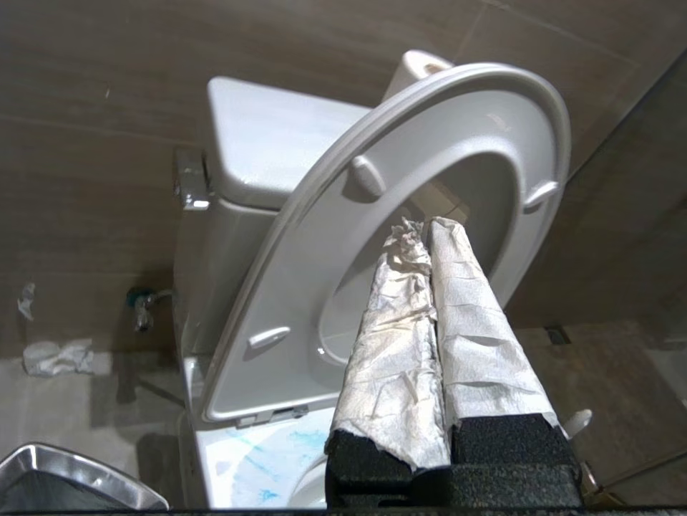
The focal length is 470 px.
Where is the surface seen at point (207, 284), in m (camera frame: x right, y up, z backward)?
(-0.142, -0.028, -0.506)

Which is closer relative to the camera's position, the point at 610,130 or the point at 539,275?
the point at 610,130

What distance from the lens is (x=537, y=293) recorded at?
4.082ft

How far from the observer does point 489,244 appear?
54.8 centimetres

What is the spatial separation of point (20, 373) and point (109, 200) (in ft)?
1.659

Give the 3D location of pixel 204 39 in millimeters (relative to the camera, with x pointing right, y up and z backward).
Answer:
(-165, 262, -574)

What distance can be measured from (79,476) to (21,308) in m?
0.358

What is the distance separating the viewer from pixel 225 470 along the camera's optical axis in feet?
1.851

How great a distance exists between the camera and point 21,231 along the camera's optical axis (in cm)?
72.2

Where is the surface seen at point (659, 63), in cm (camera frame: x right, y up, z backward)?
(56.9, 35.0, -79.3)

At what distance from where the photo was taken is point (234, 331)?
0.483 m

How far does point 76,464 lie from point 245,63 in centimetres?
57.2

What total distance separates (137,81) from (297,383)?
42.1 cm

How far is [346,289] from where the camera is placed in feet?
1.741

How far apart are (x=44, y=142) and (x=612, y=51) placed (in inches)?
33.82

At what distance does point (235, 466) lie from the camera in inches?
22.44

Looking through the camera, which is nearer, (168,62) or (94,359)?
(168,62)

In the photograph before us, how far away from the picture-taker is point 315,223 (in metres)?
0.422

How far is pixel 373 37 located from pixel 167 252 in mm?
506

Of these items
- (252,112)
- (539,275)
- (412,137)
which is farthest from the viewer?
(539,275)

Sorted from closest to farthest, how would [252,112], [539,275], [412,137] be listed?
[412,137] → [252,112] → [539,275]

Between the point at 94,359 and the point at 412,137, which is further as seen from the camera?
the point at 94,359

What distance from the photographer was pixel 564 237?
105.4 cm
